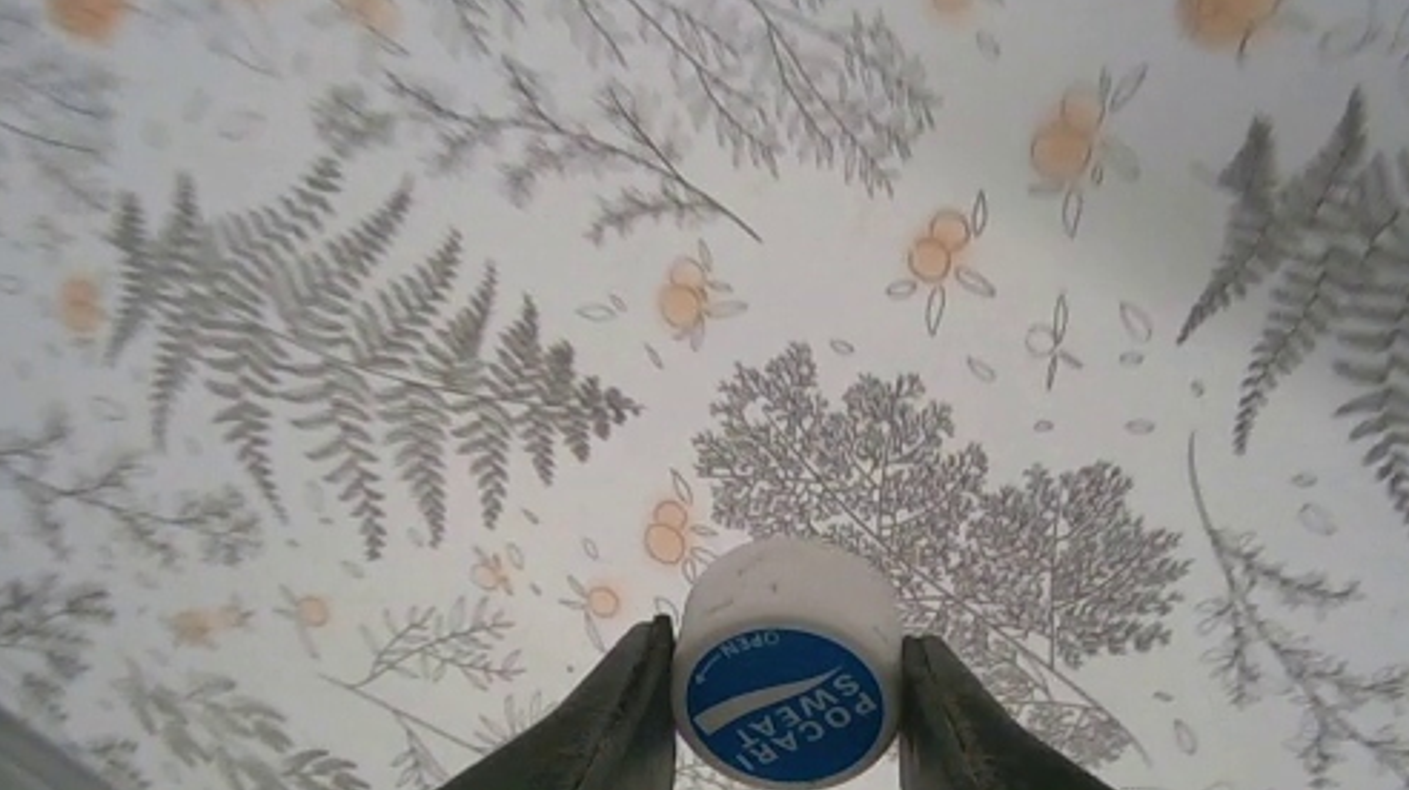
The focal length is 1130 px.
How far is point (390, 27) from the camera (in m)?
0.278
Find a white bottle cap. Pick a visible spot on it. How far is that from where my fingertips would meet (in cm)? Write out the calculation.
Where the fingertips would meet: at (791, 652), depth ~ 14.9 cm
White bottle cap: at (788, 639), depth ~ 13.2 cm
Forward = object depth - fingertip depth = 13.2 - 14.9 = -1.7 cm
Right of the fingertips ~ 0.0 cm
Down from the fingertips ~ -0.4 cm
Distance = sqrt(forward**2 + right**2 + down**2) = sqrt((-1.7)**2 + 0.0**2 + (-0.4)**2) = 1.7 cm
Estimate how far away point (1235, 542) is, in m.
0.255
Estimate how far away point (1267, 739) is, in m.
0.262
